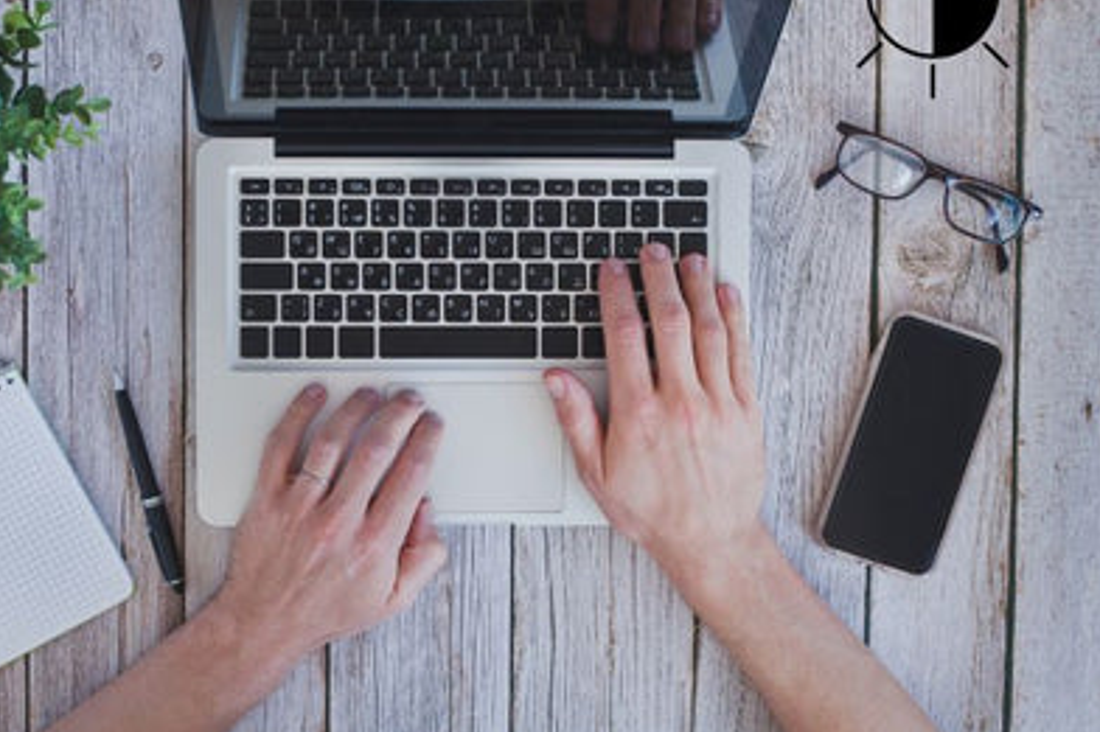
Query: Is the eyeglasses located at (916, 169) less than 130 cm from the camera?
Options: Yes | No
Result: Yes
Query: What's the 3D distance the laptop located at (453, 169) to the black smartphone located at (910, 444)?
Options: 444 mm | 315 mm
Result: 315 mm
